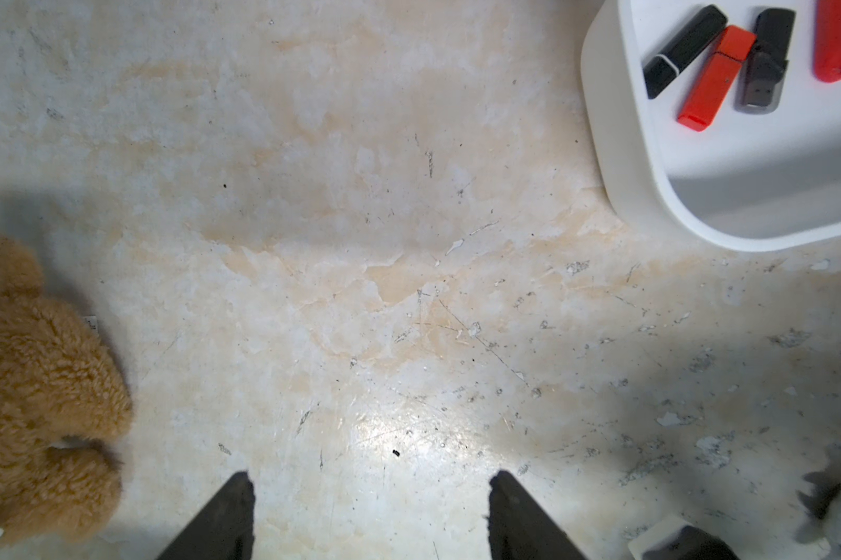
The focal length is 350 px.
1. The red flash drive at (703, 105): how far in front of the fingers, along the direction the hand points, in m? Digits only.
0.174
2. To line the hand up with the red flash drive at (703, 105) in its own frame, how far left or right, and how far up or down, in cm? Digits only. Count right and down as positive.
[19.3, -8.4]
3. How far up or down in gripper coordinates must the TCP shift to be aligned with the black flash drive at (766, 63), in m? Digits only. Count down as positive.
-0.105
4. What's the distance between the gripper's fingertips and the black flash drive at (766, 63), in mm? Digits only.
308
